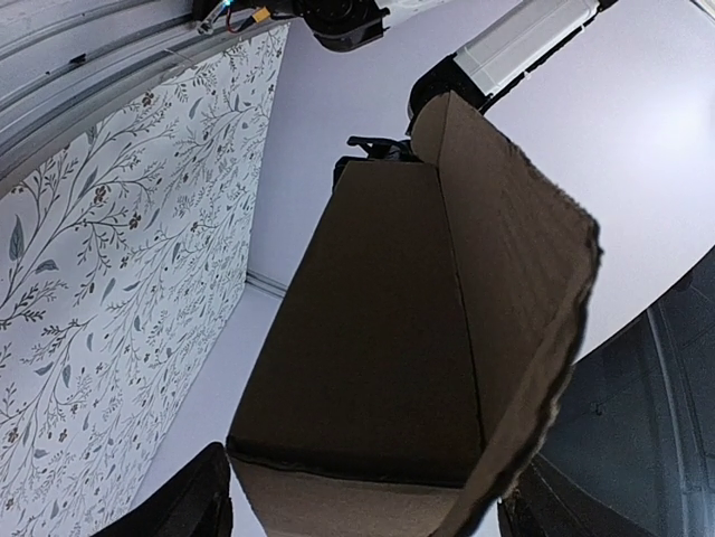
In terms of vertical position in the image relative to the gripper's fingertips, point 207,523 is further down.
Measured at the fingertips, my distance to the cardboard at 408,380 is 0.035 metres.
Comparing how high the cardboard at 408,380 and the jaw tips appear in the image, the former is higher.
